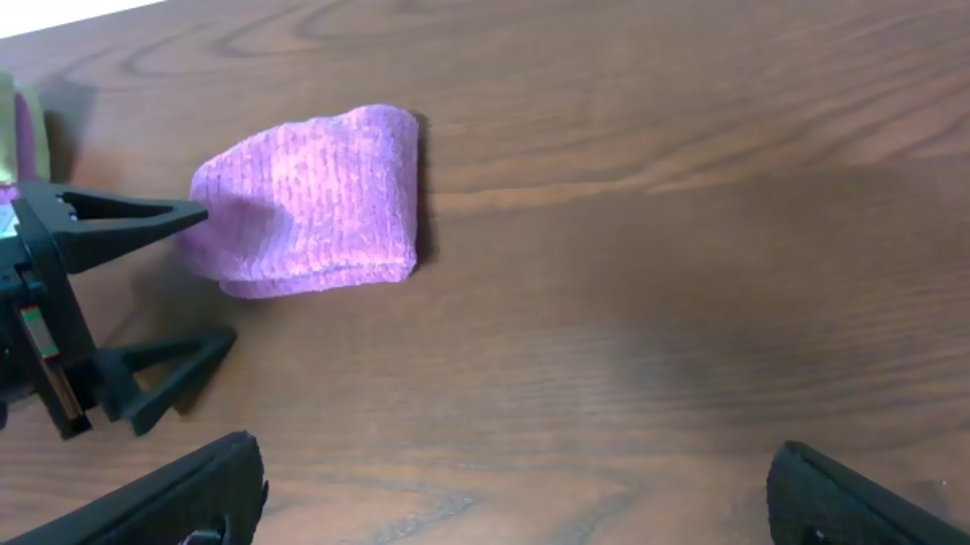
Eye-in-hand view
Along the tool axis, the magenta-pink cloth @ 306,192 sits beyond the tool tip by 26.8 centimetres.
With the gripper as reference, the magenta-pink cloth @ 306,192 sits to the left.
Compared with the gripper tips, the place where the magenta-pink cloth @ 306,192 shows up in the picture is higher.
